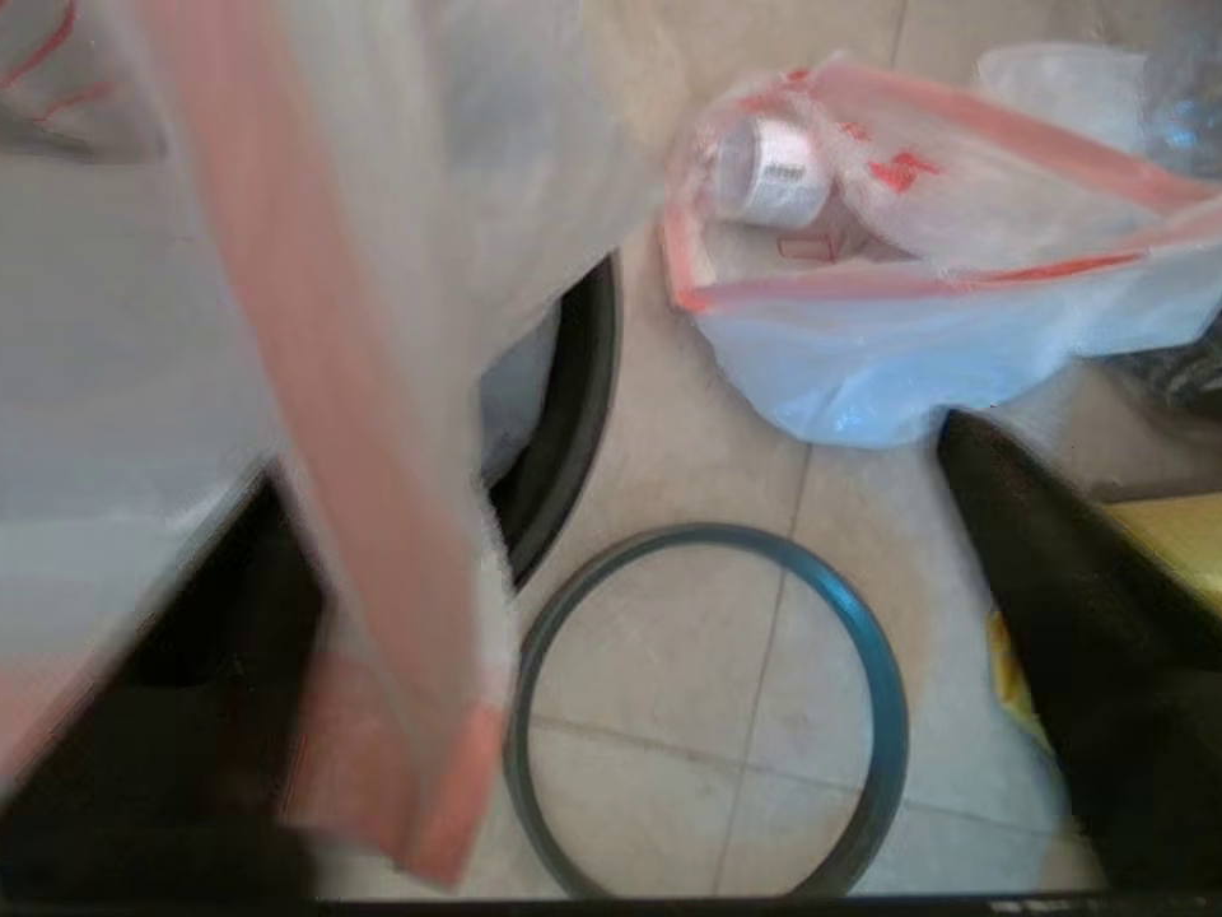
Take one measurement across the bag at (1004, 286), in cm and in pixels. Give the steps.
Real size ≈ 29.5 cm
Edges: (663, 216), (1202, 328)
Size in pixels = √((1202 - 663)² + (328 - 216)²) = 551 px
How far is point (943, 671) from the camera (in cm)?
54.3
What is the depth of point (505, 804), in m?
0.488
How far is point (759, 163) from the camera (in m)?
0.482
